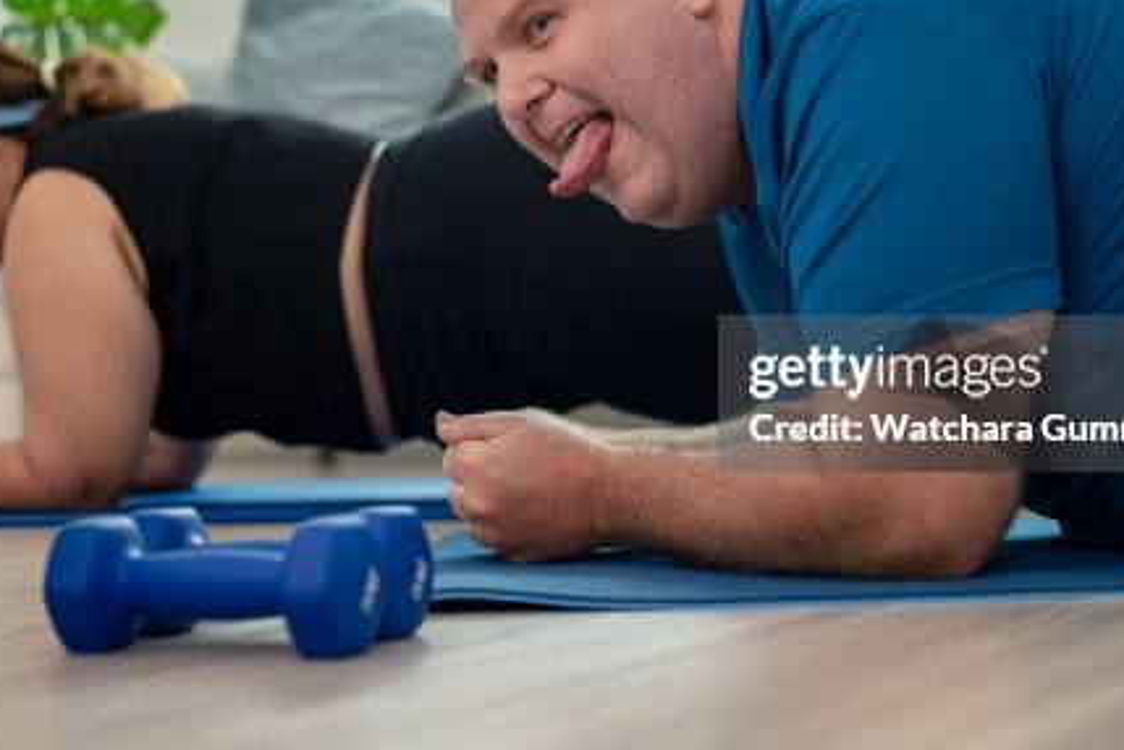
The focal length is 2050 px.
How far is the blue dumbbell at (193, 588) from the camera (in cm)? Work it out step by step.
Edge pixels: (44, 586), (382, 588)
Physical span ≈ 19.9 cm
Span in the image = √((382 - 44)² + (588 - 586)²) = 338 px
Depth = focal length · physical span / span in the image = 2050 · 19.9 / 338 = 120.7 cm
